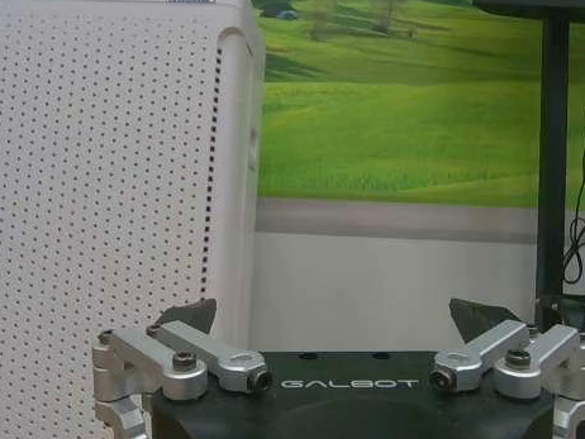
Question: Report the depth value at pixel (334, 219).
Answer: ~118.2 cm

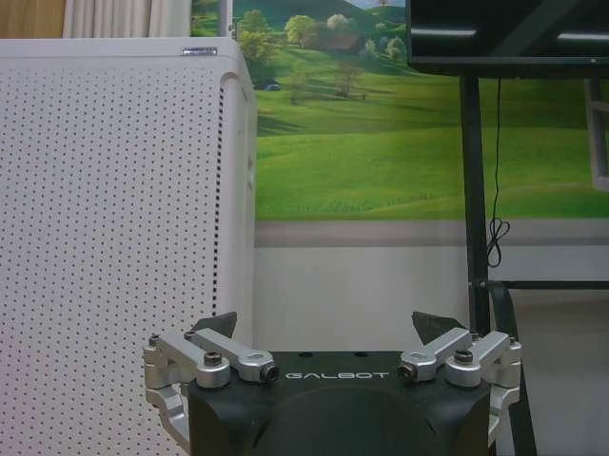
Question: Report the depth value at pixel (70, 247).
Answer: ~67.2 cm

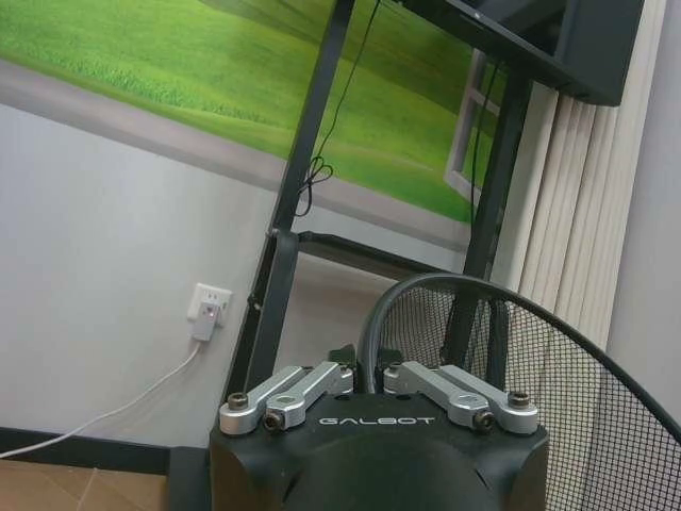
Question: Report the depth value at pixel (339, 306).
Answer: ~106.5 cm

